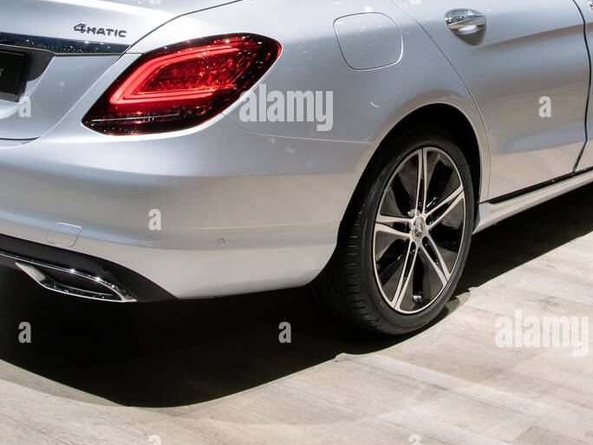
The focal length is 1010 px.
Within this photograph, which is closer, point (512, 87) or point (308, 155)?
point (308, 155)

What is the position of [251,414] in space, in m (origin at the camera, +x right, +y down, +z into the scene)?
(-0.12, 0.51, 2.75)

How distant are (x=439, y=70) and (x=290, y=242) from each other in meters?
0.76

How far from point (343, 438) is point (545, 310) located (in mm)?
1169

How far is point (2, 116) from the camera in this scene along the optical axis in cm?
260

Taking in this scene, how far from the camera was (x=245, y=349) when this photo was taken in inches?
125

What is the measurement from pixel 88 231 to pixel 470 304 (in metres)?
1.57

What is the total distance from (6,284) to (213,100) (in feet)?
5.19

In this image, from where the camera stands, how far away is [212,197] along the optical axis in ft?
8.13

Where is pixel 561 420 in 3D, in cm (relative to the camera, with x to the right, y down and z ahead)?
(70, 52, 275)

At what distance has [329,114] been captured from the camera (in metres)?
2.68

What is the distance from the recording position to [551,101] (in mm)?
3607

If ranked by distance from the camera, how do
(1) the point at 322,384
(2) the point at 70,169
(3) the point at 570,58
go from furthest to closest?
1. (3) the point at 570,58
2. (1) the point at 322,384
3. (2) the point at 70,169

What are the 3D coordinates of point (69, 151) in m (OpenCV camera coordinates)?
(-0.55, -0.17, 2.46)

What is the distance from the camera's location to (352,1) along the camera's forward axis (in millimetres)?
2823

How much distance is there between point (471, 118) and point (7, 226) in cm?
148

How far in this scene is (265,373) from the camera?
3.00 m

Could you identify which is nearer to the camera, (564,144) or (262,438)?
(262,438)

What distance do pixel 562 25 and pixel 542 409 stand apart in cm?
150

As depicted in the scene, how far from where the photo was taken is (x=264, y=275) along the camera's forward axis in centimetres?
268

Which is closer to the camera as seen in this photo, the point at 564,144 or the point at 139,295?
the point at 139,295

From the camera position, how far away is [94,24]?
8.12 ft

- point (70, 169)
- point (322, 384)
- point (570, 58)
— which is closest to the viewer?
point (70, 169)
